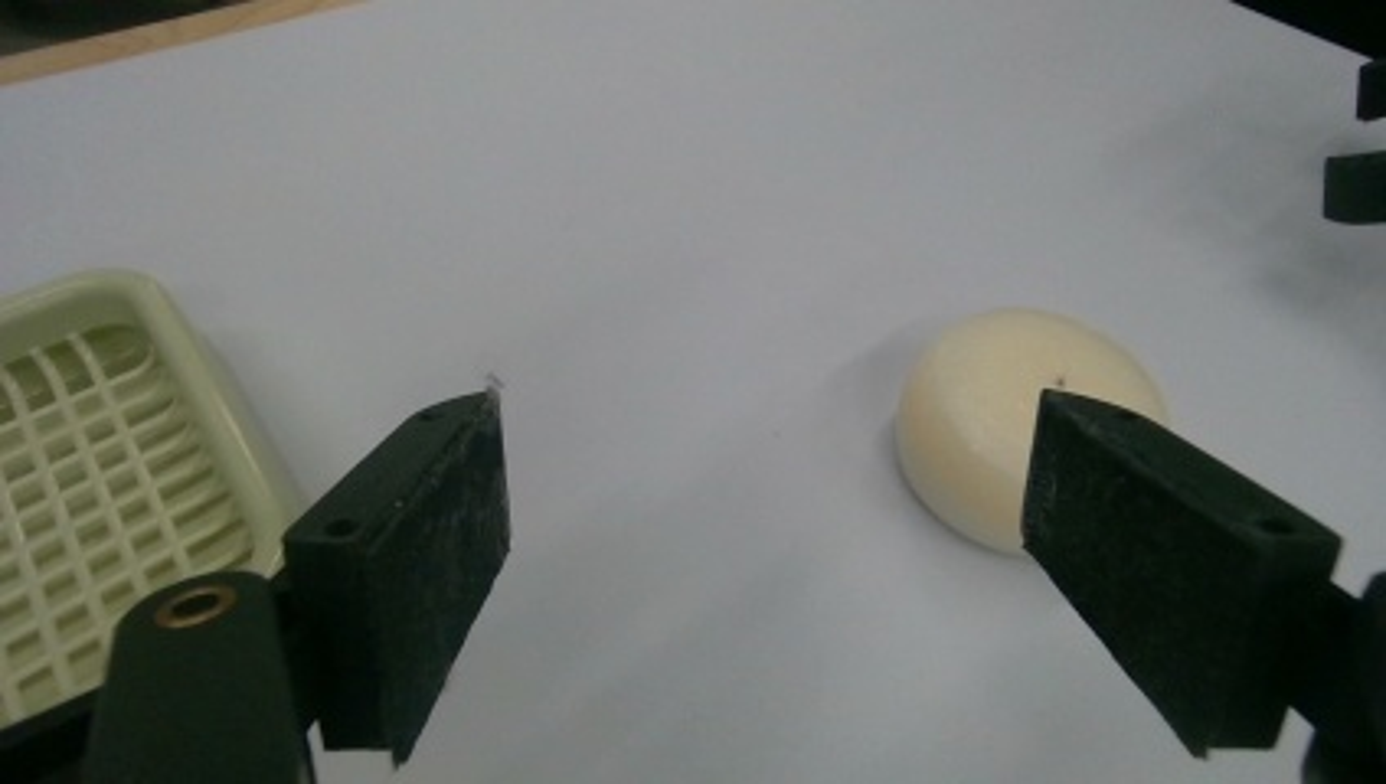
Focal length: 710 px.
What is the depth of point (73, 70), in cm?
29.4
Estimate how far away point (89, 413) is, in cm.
18.4
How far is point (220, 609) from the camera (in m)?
0.06
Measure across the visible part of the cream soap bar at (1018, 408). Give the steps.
Physical span: about 6.6 cm
Opposite edges: (921, 497), (1100, 335)
Span in pixels = sqrt((1100 - 921)^2 + (497 - 335)^2) = 241 px
